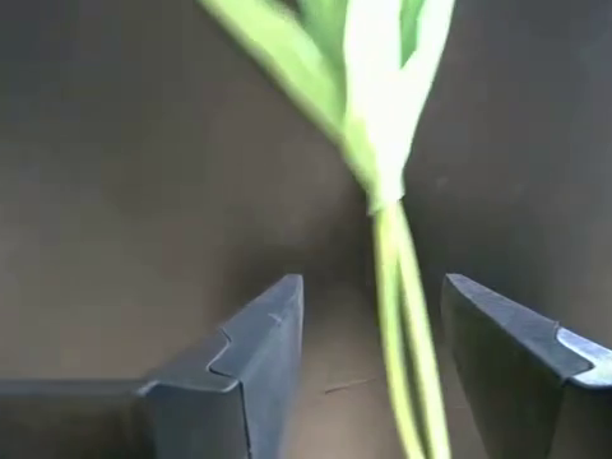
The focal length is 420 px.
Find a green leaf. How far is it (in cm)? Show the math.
Location: (259, 21)
Opposite edges: (268, 70), (306, 34)
Apparent span = √((306 - 268)² + (70 - 34)²) = 52 px
Physical span ≈ 1.7 cm
Distance from the camera = focal length · physical span / apparent span = 420 · 1.7 / 52 = 13.7 cm
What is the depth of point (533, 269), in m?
0.130
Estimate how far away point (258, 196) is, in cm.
13.5
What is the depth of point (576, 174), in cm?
12.9
